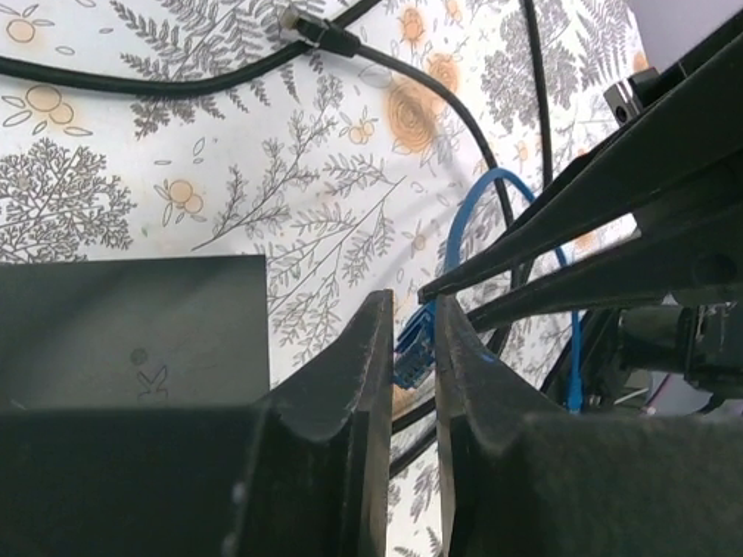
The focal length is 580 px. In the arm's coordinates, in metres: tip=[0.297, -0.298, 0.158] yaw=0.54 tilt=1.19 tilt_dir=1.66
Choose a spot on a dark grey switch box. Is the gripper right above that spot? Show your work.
Dark grey switch box: pixel (159, 330)
Where the gripper would land: (202, 303)
Error right in the picture: about -0.016 m
Error up in the picture: about -0.010 m
Picture right, in the arm's axes = (cos(yaw), sin(yaw)) = (cos(0.54), sin(0.54)) = (0.858, 0.514)
Picture up, in the arm's axes = (-sin(yaw), cos(yaw)) = (-0.514, 0.858)
Move = error right * picture right + error up * picture up = -0.016 * (0.858, 0.514) + (-0.010) * (-0.514, 0.858) = (-0.009, -0.017) m
New position = tip + move = (0.297, -0.298) + (-0.009, -0.017) = (0.288, -0.315) m
Length of the move = sqrt((-0.009)^2 + (-0.017)^2) = 0.019 m
Lined up (within 0.02 m)? 0.019 < 0.02, so yes
